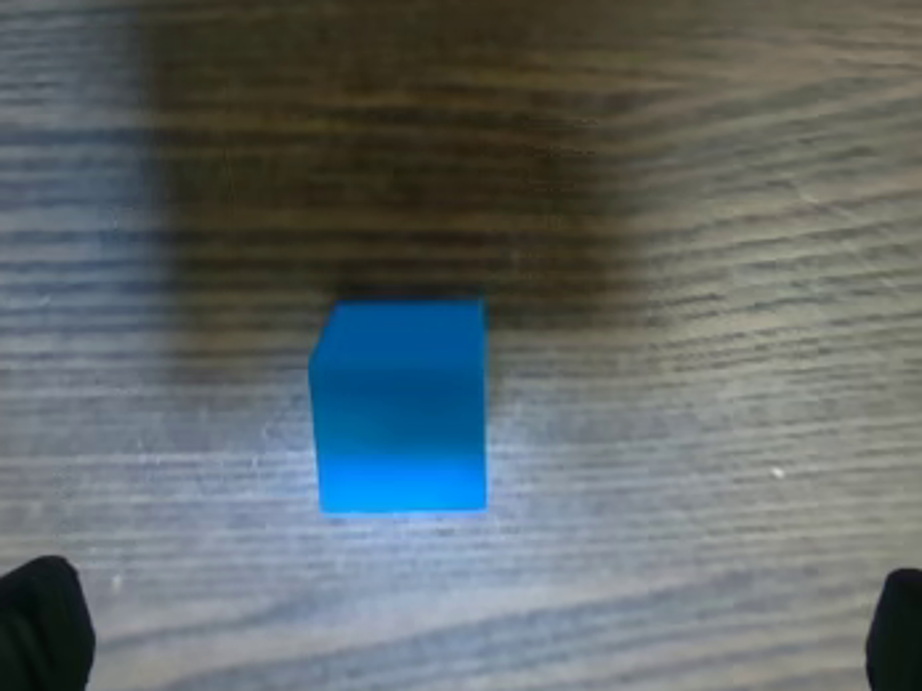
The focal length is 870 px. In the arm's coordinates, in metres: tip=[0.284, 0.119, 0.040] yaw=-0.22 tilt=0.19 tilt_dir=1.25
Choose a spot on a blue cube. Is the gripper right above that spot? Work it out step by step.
Blue cube: at (402, 402)
Spot straight below the gripper: (475, 483)
Error right in the picture: about -0.011 m
Error up in the picture: about 0.014 m
Picture right, in the arm's axes = (cos(yaw), sin(yaw)) = (cos(-0.22), sin(-0.22)) = (0.976, -0.218)
Picture up, in the arm's axes = (-sin(yaw), cos(yaw)) = (0.218, 0.976)
Move = error right * picture right + error up * picture up = -0.011 * (0.976, -0.218) + 0.014 * (0.218, 0.976) = (-0.008, 0.016) m
Target = tip + move = (0.284, 0.119) + (-0.008, 0.016) = (0.276, 0.135) m
Length of the move = sqrt((-0.008)^2 + 0.016^2) = 0.018 m
Lined up (within 0.02 m)? 0.018 < 0.02, so yes
